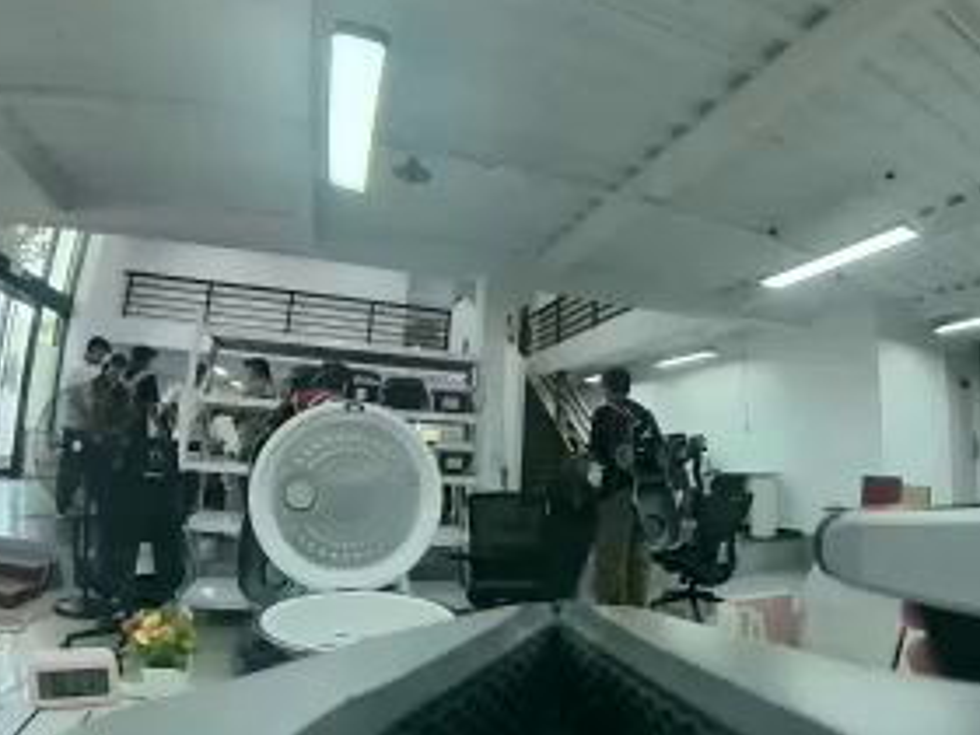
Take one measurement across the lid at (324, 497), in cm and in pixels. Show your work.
Physical size ≈ 27.0 cm
Edge pixels: (250, 497), (439, 497)
Apparent size = 439 - 250 = 189 px
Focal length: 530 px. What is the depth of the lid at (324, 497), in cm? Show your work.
Distance from the camera = focal length * physical size / apparent size = 530 * 27.0 / 189 = 75.7 cm
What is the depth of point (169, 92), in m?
2.183
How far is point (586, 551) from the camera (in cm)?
204.4
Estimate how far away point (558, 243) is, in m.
4.251
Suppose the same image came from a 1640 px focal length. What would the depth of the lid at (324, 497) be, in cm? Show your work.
Distance from the camera = focal length * physical size / apparent size = 1640 * 27.0 / 189 = 234.3 cm
